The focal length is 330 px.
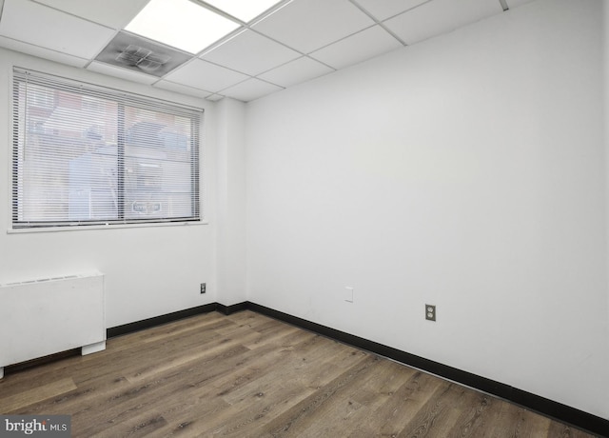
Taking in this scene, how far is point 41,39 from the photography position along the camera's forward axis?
244 centimetres

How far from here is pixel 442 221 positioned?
2.42 meters

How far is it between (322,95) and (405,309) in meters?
2.12

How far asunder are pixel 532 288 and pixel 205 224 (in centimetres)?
326

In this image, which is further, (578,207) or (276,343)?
(276,343)

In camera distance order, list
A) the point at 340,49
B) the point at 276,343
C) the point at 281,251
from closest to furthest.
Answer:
1. the point at 340,49
2. the point at 276,343
3. the point at 281,251

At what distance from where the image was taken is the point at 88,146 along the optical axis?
10.2ft

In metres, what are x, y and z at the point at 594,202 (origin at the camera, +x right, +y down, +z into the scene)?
(1.62, -0.09, 1.84)

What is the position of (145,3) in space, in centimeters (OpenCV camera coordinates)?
(-98, -133, 202)

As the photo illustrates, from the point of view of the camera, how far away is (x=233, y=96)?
3834 mm

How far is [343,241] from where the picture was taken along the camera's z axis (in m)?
3.07

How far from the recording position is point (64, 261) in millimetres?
2936

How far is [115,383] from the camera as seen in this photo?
2389 mm

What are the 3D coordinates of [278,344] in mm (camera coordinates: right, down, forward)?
(-246, 1175, 3080)

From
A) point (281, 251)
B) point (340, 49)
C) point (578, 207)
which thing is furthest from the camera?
point (281, 251)

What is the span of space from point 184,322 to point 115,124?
2204mm

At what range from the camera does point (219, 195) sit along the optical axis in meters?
4.00

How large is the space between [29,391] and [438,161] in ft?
10.9

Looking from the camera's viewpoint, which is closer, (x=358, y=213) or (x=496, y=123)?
(x=496, y=123)

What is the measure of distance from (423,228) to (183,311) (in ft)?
9.17

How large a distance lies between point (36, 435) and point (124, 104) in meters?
2.83

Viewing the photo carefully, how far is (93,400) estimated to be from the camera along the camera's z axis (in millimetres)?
2172

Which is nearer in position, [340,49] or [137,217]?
[340,49]
